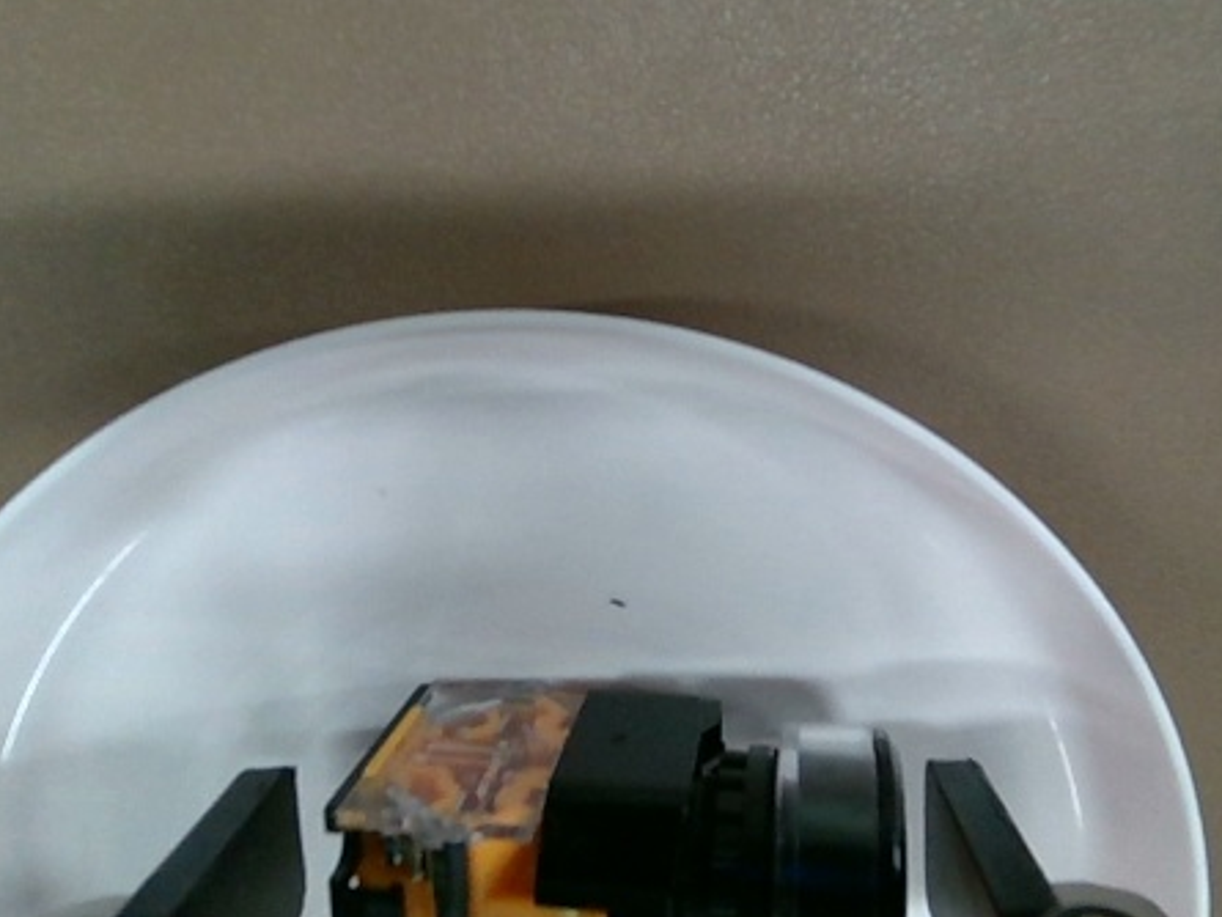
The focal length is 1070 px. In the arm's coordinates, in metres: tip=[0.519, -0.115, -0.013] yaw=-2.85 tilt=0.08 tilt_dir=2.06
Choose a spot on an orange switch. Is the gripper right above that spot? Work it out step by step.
Orange switch: pixel (597, 844)
Spot straight below the gripper: (611, 783)
Offset right in the picture: about 0.001 m
Offset up in the picture: about 0.016 m (measured parallel to the ground, though from here the point appears below the landing spot)
Picture right, in the arm's axes = (cos(yaw), sin(yaw)) = (cos(-2.85), sin(-2.85)) = (-0.958, -0.287)
Picture up, in the arm's axes = (-sin(yaw), cos(yaw)) = (0.287, -0.958)
Move = offset right * picture right + offset up * picture up = 0.001 * (-0.958, -0.287) + 0.016 * (0.287, -0.958) = (0.004, -0.016) m
New position = tip + move = (0.519, -0.115) + (0.004, -0.016) = (0.523, -0.131) m
Distance to move = sqrt(0.004^2 + (-0.016)^2) = 0.016 m
Lined up (within 0.02 m)? 0.016 < 0.02, so yes
